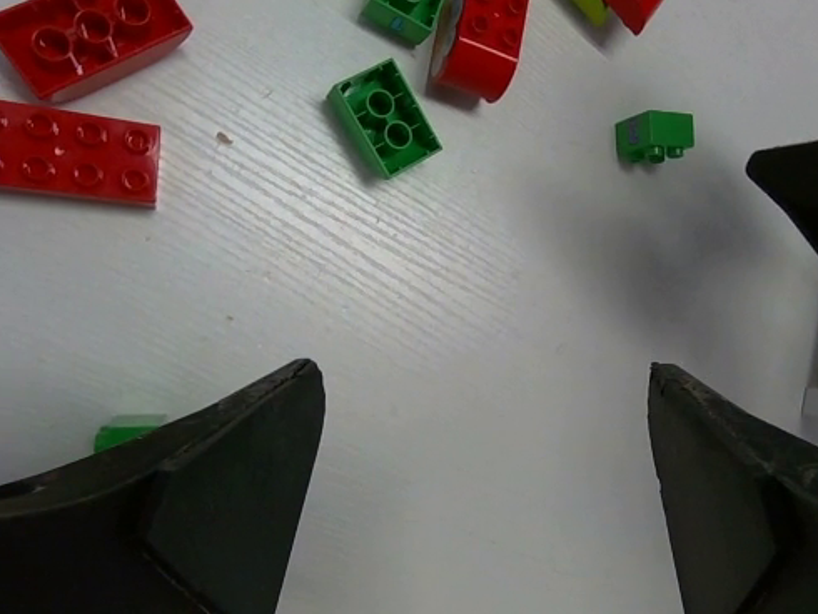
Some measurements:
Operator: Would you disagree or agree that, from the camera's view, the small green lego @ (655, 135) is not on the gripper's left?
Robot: agree
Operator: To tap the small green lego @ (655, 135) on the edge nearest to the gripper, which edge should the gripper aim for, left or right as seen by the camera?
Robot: left
